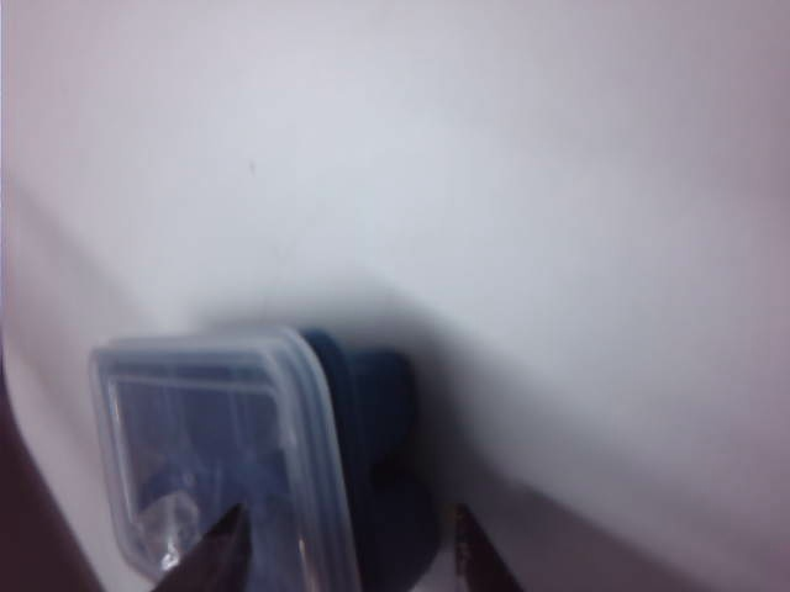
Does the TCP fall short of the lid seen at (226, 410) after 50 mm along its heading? no
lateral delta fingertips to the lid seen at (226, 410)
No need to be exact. left by 3 cm
